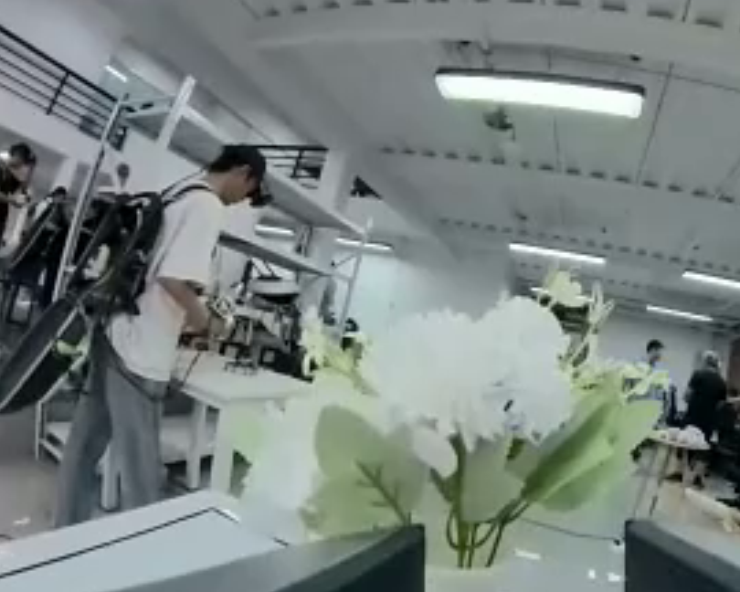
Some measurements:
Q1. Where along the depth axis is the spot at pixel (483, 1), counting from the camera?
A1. About 2.010 m from the camera.

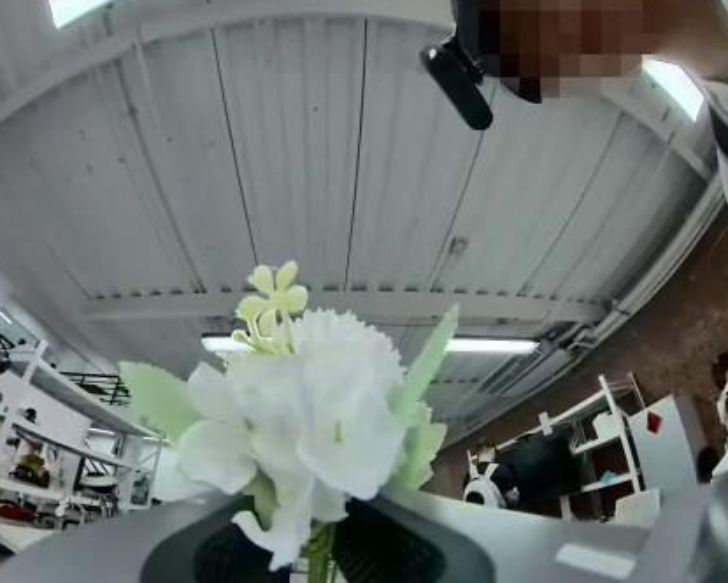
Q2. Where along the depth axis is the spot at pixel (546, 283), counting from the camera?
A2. About 2.651 m from the camera.

